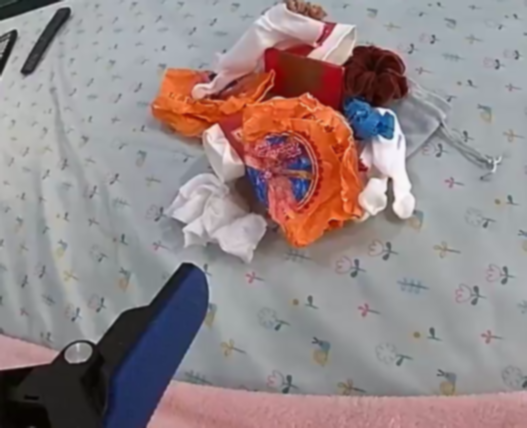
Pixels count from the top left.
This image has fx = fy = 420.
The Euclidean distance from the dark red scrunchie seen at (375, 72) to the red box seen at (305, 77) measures seven centimetres.
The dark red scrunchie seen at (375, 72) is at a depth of thirty-nine centimetres.
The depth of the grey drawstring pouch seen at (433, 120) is thirty-seven centimetres.
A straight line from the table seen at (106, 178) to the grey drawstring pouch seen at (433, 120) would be thirty-six centimetres long.
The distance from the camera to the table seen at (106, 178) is forty-six centimetres.
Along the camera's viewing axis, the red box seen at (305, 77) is forty centimetres out.
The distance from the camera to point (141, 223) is forty-two centimetres.
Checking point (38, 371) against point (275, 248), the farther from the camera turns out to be point (275, 248).
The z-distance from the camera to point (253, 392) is thirty-one centimetres.
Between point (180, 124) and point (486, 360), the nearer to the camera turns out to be point (486, 360).
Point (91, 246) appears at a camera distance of forty-two centimetres.
